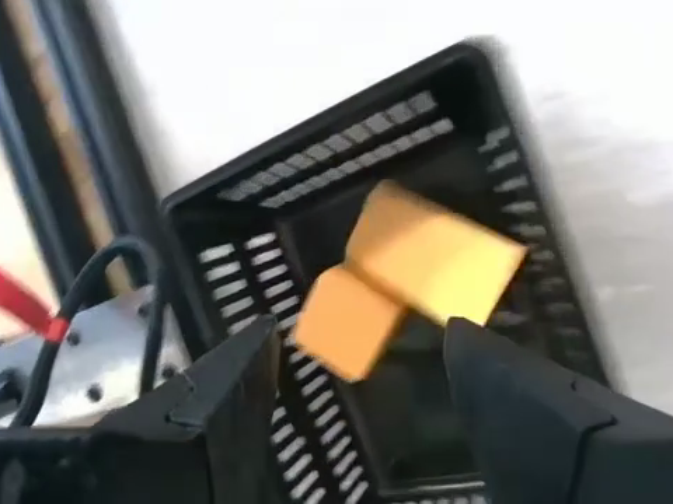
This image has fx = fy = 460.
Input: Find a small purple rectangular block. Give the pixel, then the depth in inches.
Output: not visible
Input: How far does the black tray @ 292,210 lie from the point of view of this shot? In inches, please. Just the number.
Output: 7
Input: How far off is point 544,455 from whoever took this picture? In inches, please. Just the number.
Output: 3
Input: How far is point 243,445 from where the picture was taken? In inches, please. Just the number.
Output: 3
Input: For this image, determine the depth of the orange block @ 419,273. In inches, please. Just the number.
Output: 5
